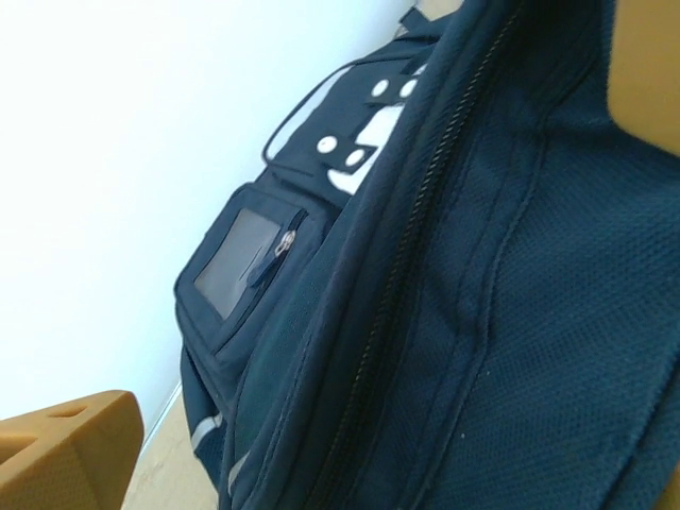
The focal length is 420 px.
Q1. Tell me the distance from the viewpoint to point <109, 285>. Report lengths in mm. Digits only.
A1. 422

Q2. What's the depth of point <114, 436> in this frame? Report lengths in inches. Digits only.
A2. 3.3

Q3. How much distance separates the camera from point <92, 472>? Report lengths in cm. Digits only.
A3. 7.8

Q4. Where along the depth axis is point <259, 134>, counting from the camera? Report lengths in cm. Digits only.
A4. 48.6

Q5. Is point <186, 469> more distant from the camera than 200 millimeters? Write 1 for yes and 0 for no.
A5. 1

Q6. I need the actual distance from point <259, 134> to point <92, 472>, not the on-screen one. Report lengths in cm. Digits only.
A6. 44.8

